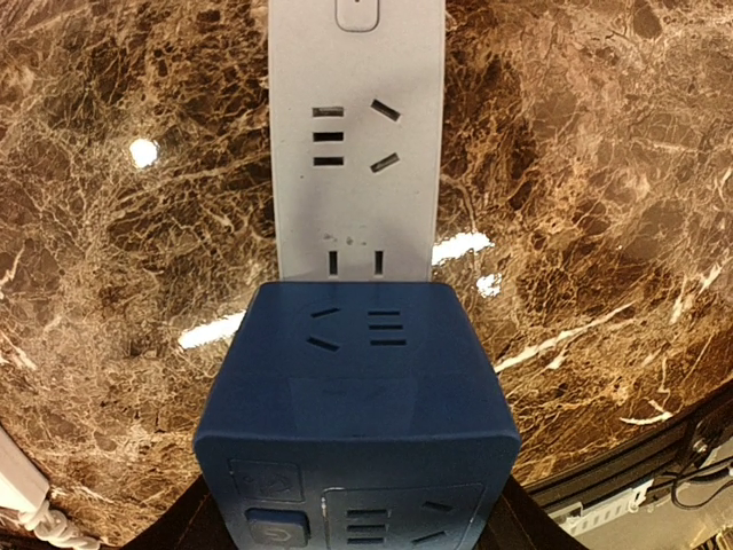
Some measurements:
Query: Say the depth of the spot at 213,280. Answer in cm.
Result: 14.0 cm
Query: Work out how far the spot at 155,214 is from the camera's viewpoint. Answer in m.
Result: 0.128 m
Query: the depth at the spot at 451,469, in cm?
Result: 6.3 cm
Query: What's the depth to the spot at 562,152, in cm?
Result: 12.3 cm
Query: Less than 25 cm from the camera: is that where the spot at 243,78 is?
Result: Yep
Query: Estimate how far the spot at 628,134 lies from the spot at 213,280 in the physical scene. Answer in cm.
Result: 16.9 cm
